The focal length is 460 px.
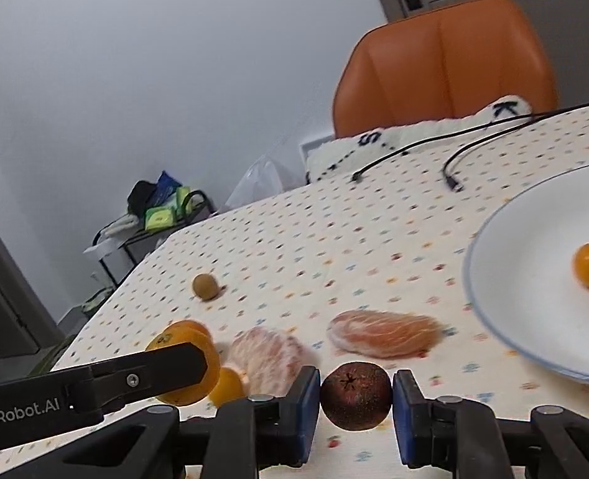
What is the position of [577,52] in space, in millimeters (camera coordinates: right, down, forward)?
(1020, -721, 1393)

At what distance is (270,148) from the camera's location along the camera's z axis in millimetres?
1936

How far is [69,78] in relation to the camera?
200.9 centimetres

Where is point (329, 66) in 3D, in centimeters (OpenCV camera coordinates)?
(12.0, -67.0, 170.8)

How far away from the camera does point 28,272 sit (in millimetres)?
2547

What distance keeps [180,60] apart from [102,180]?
0.774 metres

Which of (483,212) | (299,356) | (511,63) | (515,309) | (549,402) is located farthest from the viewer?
(511,63)

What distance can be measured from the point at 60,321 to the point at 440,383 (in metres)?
2.974

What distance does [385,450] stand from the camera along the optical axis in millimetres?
204

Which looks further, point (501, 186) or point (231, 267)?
point (231, 267)

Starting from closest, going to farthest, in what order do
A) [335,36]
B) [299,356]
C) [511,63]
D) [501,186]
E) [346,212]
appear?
[299,356] < [501,186] < [346,212] < [511,63] < [335,36]

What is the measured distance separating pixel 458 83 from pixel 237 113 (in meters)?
1.203

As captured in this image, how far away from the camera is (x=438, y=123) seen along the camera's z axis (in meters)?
0.829

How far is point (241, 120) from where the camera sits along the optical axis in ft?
6.256

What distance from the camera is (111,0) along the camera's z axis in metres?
1.775

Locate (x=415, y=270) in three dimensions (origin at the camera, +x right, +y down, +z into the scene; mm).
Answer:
(88, 22, 332)

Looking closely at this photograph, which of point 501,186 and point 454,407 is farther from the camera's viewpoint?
point 501,186

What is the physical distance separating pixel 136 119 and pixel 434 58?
155.2 cm

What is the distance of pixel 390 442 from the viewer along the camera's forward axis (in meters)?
0.206

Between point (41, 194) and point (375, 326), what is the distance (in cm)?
265.0

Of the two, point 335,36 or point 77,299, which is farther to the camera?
point 77,299

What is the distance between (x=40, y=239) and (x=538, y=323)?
115.14 inches

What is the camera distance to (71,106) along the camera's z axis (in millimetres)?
2081
